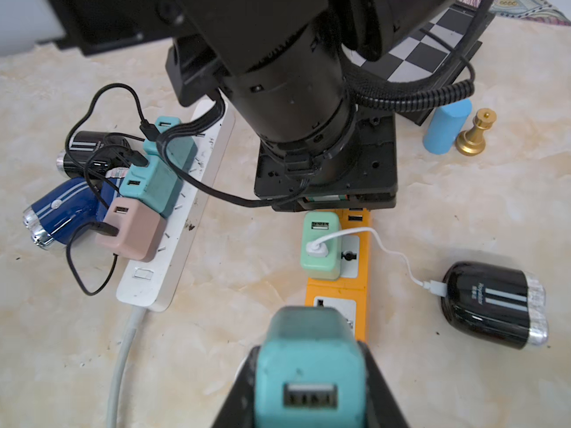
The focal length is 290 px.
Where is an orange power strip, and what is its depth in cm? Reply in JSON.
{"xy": [336, 288], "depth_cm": 24.1}
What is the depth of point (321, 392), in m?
0.067
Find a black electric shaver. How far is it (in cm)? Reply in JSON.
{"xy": [486, 306], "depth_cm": 22.6}
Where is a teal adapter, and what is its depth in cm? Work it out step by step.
Position in the image: (310, 402)
Edge pixels: (254, 390), (365, 389)
Size in the image = √((365 − 254)² + (390 − 389)²) = 111 px
Actual size ≈ 2.6 cm
Depth = focal length × actual size / size in the image = 290 × 2.6 / 111 = 6.8 cm
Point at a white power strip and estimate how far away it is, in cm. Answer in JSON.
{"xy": [149, 283], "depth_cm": 26.2}
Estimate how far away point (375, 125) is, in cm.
20.2
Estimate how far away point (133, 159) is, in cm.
26.9
